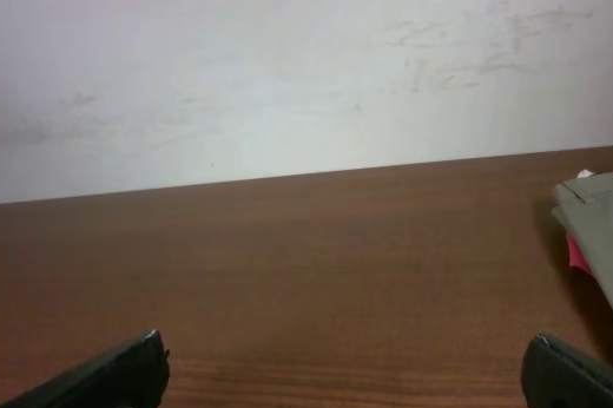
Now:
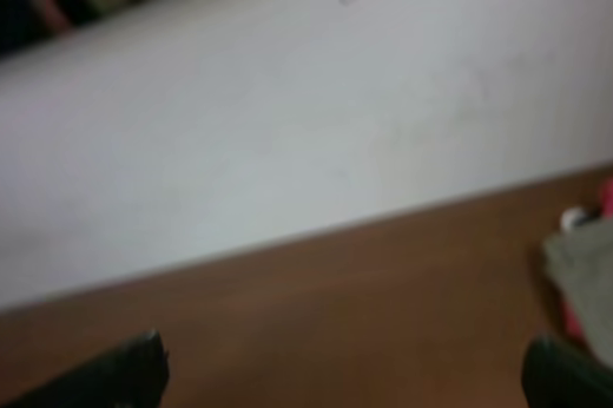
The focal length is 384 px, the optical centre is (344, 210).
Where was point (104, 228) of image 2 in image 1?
[90, 116]
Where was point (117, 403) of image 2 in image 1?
on the gripper
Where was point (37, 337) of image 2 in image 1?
out of view
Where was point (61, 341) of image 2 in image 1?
[24, 224]
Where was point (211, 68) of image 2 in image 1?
out of view
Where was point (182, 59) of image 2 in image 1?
out of view
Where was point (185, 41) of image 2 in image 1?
out of view
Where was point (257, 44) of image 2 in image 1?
out of view
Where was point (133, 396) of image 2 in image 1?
on the gripper
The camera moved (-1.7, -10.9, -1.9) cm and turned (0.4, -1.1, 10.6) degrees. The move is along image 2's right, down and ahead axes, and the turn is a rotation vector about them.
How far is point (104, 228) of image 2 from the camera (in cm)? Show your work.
Same point in image 1: (90, 116)
Lens distortion: small
Without the rotation = (90, 116) rotated by (-0.4, 1.1, -10.6) degrees = (88, 167)
Parallax in y = 167 - 228 = -61 px
Pixels from centre = 167 - 210 = -43 px
Depth = (focal length * move down - pixels from centre * move ahead) / parallax = (384 * (-10.9) - (-43) * (-1.9)) / (-61) = (-4185.6 - 81.7) / (-61) = -4267.3 / (-61) = 70.0 cm
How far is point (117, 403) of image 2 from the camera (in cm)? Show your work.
Same point in image 1: it moves with the camera, so can't triangulate
Estimated depth ~ 7.5 cm
